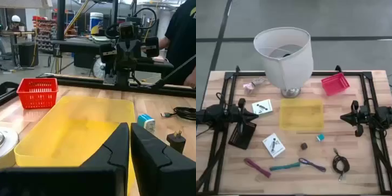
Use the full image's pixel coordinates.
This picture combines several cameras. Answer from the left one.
Is the teal cube seen at <145, 122> leftward or rightward of the gripper?
=> Right.
gripper pushed 64 centimeters where it points... still short of the teal cube seen at <145, 122>?
=> No.
